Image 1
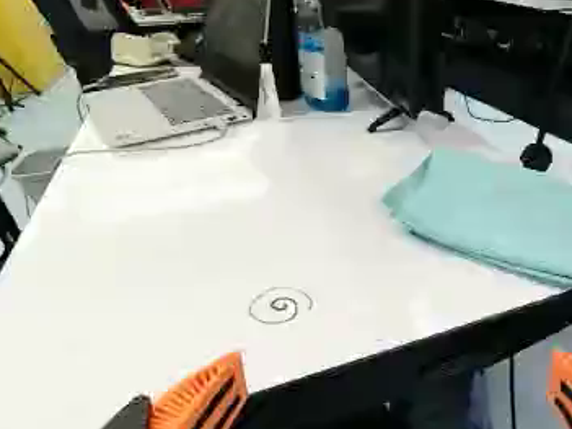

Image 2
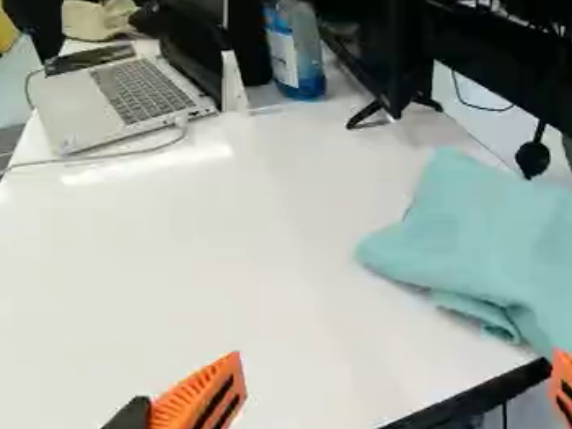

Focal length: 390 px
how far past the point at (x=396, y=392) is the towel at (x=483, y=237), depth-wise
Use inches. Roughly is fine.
3 inches
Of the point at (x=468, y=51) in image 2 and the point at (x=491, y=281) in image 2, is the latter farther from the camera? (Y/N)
N
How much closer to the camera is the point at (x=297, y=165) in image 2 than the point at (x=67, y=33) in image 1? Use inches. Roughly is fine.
46 inches
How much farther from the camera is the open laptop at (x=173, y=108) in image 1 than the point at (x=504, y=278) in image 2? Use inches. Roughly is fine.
19 inches
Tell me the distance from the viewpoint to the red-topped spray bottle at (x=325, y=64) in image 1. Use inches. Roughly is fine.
28 inches
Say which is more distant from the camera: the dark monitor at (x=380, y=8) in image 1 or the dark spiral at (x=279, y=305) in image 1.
The dark monitor
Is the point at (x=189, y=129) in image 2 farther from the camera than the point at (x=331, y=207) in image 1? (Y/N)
Y
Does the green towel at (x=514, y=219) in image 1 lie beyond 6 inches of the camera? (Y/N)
Y
